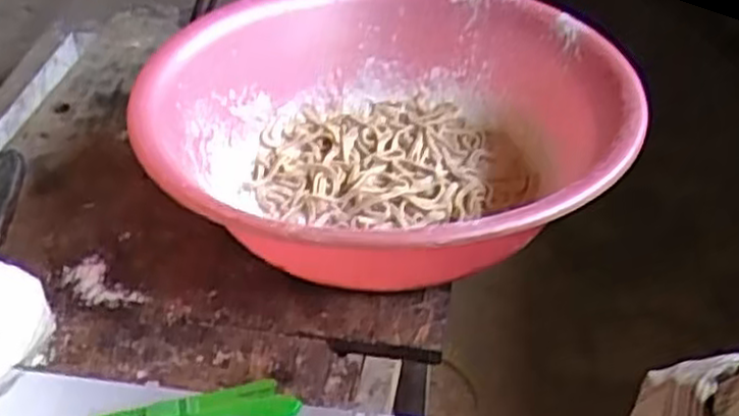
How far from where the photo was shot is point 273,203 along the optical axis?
73.2 cm

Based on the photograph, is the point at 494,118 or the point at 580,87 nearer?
the point at 580,87

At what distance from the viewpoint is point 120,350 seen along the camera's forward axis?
60.1cm

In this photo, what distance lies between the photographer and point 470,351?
161.3 centimetres

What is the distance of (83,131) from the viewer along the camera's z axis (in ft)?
2.78

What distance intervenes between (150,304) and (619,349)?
1399mm

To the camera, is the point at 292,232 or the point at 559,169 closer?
the point at 292,232

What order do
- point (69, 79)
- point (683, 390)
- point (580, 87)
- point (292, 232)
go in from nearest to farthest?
point (683, 390)
point (292, 232)
point (580, 87)
point (69, 79)

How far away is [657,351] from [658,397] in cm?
157.5

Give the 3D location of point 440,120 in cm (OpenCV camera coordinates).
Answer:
(7.2, -8.8, 81.6)

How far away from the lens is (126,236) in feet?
2.31

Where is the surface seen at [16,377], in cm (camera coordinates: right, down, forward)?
(-25.6, 12.3, 56.7)

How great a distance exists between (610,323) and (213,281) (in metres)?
1.35

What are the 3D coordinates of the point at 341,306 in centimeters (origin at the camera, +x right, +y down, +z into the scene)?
(-2.2, 7.8, 63.1)

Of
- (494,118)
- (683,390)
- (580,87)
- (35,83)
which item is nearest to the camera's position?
(683,390)

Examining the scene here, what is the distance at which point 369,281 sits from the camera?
59.6 cm

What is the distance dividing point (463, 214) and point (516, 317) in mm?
1041

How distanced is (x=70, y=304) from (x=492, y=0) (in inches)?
19.71

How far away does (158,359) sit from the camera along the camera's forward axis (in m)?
0.59

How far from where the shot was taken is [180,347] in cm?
60.0

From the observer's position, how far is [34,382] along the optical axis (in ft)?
1.87

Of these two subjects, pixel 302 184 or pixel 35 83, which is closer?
pixel 302 184

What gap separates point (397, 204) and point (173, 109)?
0.709ft
